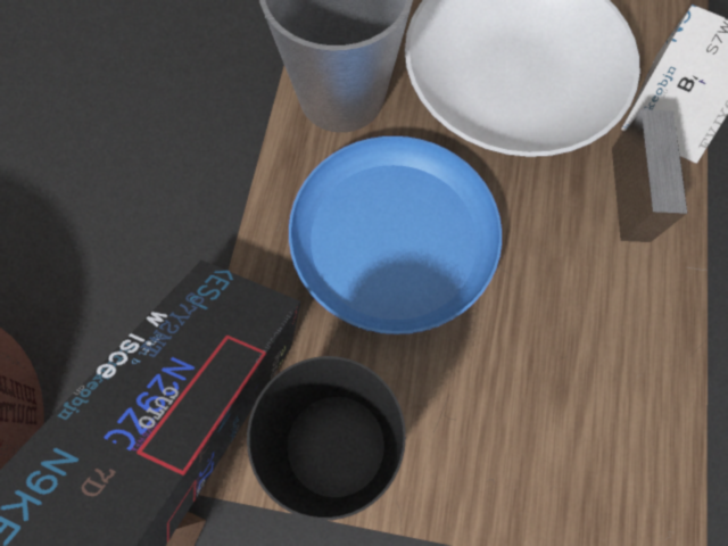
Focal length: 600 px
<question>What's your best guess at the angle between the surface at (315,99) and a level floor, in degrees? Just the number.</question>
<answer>82</answer>
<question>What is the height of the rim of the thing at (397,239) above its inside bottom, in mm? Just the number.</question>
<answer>16</answer>
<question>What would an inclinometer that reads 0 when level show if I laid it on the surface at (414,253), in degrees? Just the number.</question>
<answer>0</answer>
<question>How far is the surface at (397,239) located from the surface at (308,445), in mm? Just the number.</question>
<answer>137</answer>
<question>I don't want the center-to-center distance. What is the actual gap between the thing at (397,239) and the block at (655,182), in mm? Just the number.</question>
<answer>82</answer>
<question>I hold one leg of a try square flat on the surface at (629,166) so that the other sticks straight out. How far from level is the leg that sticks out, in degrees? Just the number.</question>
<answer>0</answer>
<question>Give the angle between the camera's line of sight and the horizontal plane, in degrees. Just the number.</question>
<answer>71</answer>
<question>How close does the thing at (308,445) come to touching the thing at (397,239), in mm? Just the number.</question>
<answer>37</answer>
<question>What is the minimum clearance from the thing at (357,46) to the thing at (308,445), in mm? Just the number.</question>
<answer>162</answer>
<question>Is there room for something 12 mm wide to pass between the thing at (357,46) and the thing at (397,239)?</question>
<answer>Yes.</answer>
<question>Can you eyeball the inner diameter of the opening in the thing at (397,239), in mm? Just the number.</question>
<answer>128</answer>
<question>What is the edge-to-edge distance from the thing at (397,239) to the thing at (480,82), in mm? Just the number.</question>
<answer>11</answer>
